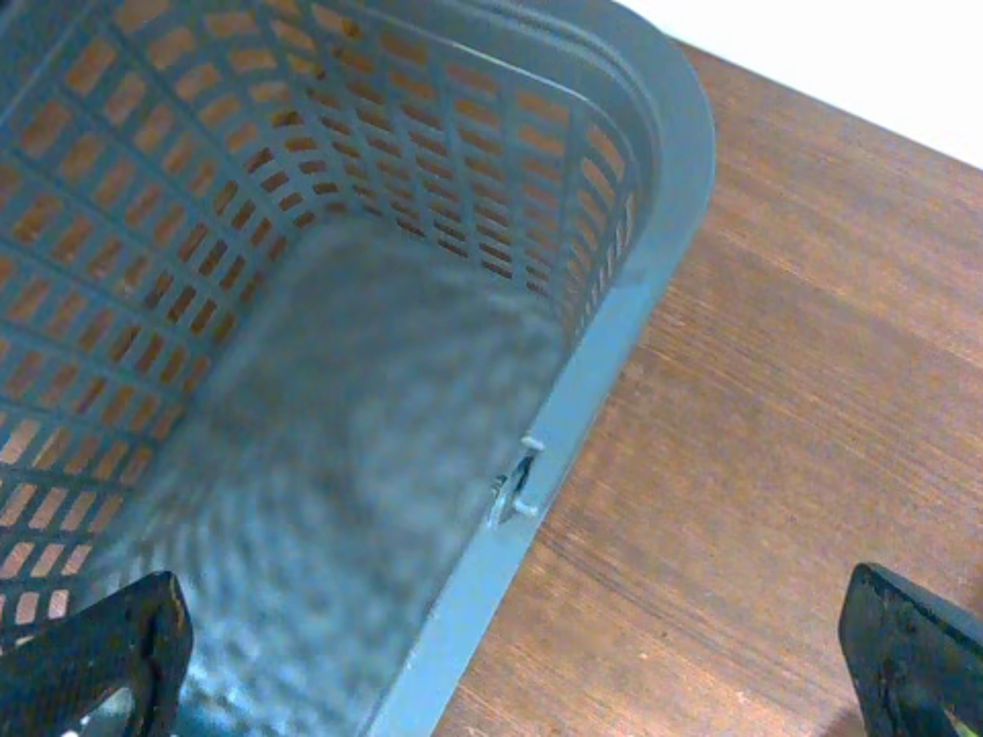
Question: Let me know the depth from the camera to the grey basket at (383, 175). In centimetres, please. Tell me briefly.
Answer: Somewhere near 42.6 centimetres.

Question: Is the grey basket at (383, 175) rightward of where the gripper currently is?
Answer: No

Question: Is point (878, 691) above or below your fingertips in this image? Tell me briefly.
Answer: Point (878, 691) appears below the fingertips in the image.

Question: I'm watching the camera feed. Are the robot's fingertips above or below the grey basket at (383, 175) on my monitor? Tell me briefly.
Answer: In the image, the robot's fingertips are below the grey basket at (383, 175).

